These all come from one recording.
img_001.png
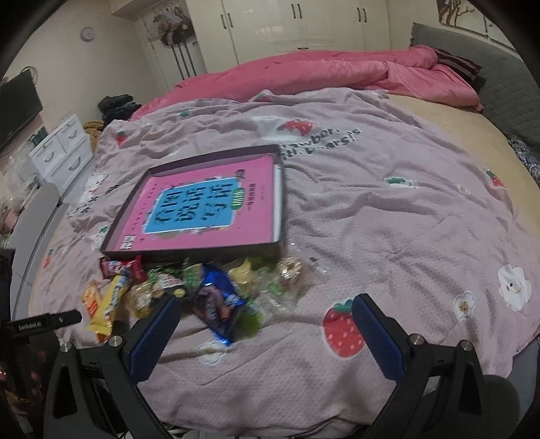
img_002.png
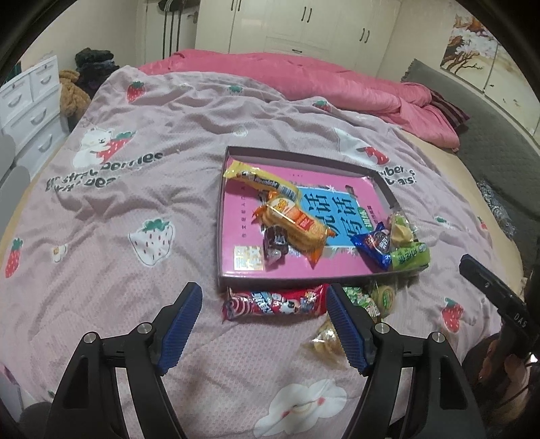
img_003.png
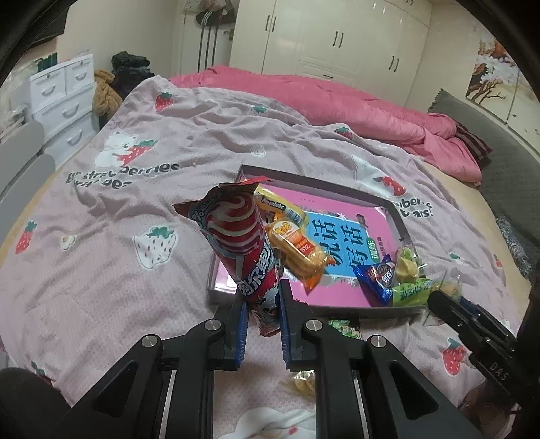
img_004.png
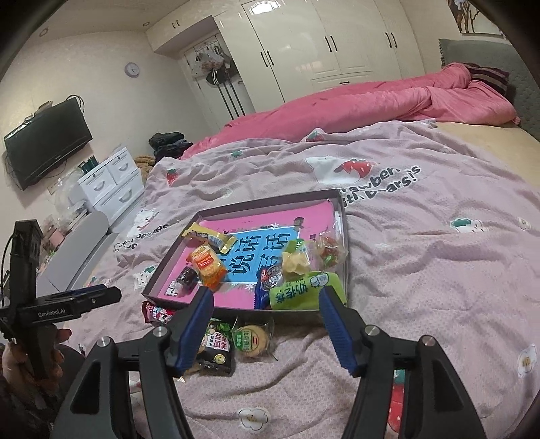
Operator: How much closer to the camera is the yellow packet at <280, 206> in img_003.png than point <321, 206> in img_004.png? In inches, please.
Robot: 2.6
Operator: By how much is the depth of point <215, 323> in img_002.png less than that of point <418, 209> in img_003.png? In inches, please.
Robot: 8.0
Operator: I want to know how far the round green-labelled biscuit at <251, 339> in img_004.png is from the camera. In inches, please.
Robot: 7.8
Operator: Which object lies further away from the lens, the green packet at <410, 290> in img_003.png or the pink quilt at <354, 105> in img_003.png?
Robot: pink quilt
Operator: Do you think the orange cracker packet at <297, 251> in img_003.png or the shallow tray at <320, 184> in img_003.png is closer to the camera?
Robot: orange cracker packet
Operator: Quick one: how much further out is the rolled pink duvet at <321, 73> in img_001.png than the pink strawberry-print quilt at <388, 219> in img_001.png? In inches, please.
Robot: 13.8
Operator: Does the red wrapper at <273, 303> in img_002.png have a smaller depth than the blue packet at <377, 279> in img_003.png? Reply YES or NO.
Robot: YES
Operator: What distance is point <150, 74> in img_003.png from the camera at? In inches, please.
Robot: 53.0
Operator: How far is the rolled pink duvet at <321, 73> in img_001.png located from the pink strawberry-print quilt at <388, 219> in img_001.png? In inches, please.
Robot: 27.4
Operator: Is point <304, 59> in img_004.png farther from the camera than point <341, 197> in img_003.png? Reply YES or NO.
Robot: YES
